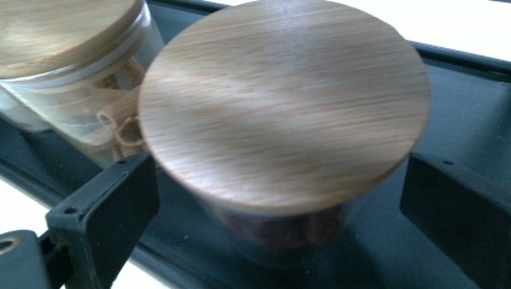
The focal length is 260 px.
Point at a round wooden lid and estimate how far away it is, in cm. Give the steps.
Location: (287, 102)
Edges: (139, 107), (428, 107)
Size in pixels = 428 - 139 = 289 px
Physical size ≈ 6.4 cm
Distance = focal length · physical size / size in pixels = 260 · 6.4 / 289 = 5.8 cm
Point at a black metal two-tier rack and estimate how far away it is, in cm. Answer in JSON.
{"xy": [470, 84], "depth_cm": 16.9}
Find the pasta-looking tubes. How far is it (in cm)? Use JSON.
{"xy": [128, 107], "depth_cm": 11.3}
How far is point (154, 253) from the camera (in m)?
0.12
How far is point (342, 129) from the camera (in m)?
0.05
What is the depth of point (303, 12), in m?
0.08
